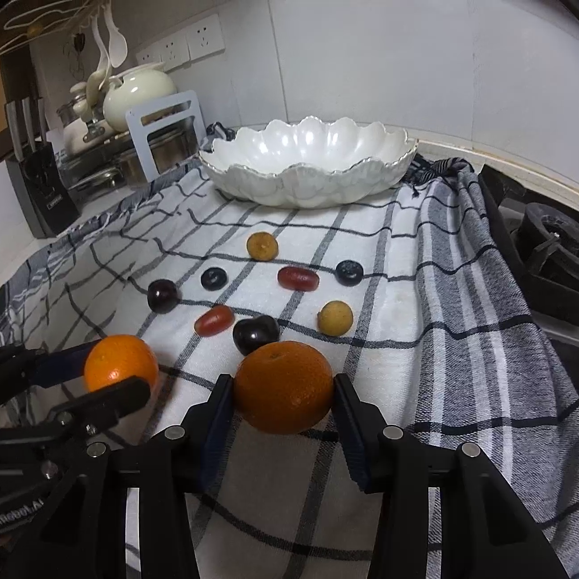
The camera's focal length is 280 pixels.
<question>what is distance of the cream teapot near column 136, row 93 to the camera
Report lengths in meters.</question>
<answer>approximately 0.339 meters</answer>
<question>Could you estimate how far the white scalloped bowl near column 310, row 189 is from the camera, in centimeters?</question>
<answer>approximately 24.1 centimeters</answer>
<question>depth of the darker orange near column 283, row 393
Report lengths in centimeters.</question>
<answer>approximately 10.3 centimeters</answer>
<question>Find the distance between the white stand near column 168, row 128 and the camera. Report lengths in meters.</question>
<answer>approximately 0.417 meters</answer>
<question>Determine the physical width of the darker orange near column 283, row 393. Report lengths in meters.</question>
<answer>approximately 0.042 meters</answer>
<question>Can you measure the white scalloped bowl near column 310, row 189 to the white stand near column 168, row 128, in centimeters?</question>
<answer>approximately 38.5 centimeters</answer>
